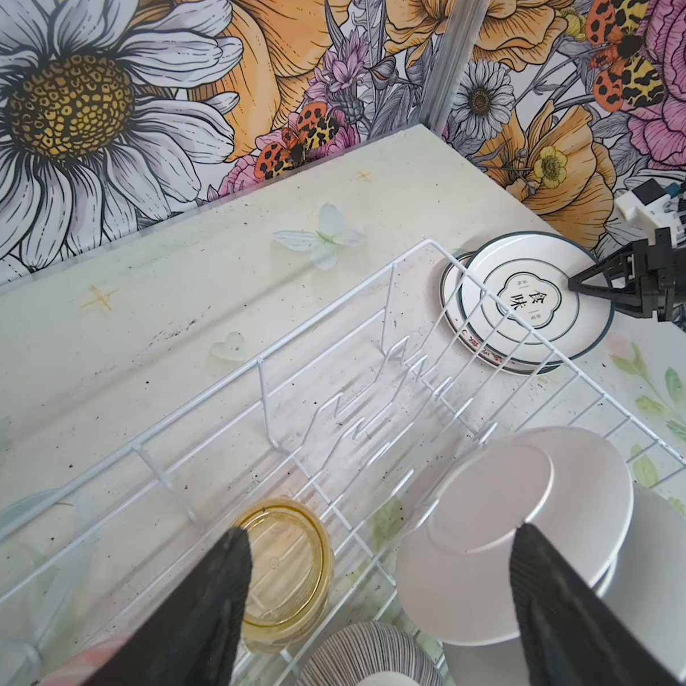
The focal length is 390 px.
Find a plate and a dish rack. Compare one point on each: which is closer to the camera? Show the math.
Plate: pixel (551, 477), depth: about 25.0 cm
Dish rack: pixel (341, 422), depth: about 37.6 cm
Compare the depths: 25.0 < 37.6
Closer to the camera: plate
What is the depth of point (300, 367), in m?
0.396
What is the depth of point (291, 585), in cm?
20.4
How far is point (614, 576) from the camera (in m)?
0.222
